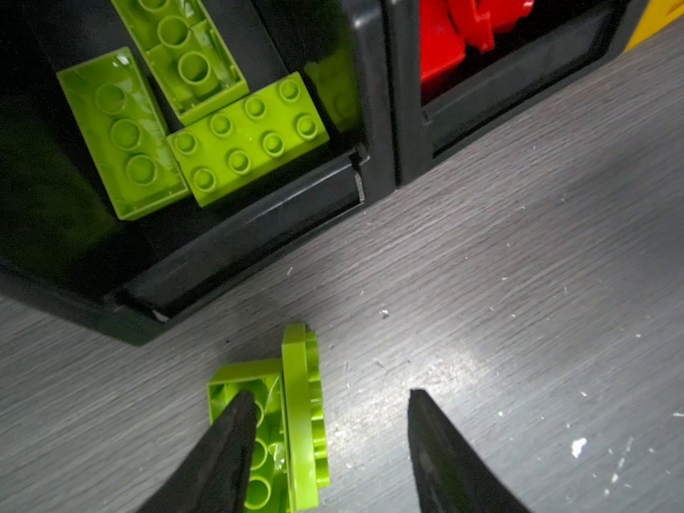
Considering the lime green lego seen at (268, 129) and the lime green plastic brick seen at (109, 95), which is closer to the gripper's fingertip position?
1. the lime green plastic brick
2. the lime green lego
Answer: 2
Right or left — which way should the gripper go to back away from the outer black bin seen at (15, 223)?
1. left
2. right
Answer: 2
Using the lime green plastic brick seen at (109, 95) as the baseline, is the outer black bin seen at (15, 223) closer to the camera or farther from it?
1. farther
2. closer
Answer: 2
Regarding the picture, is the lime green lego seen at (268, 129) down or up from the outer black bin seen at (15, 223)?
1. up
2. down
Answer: 1
